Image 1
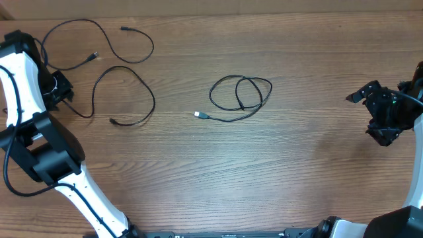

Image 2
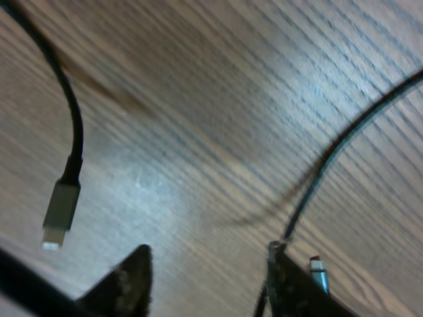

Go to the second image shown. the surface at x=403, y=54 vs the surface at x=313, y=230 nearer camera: surface at x=403, y=54
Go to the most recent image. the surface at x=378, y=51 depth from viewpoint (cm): 15
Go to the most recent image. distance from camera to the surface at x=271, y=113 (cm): 16
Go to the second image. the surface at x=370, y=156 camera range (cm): 17
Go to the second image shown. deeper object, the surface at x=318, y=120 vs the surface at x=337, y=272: surface at x=337, y=272
